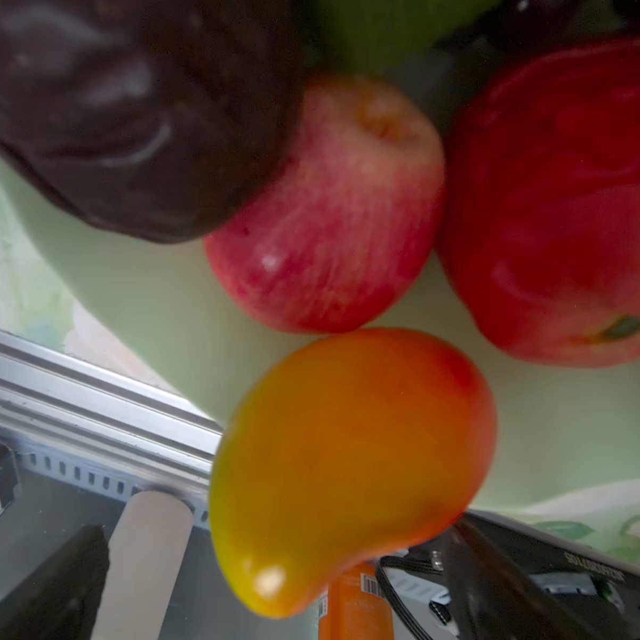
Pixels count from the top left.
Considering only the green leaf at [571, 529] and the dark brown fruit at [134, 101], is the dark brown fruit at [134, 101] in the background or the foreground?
the foreground
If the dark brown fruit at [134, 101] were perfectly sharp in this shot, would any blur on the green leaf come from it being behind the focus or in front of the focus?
behind the focus
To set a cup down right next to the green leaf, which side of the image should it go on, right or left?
right
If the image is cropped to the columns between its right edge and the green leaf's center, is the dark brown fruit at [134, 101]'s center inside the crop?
no
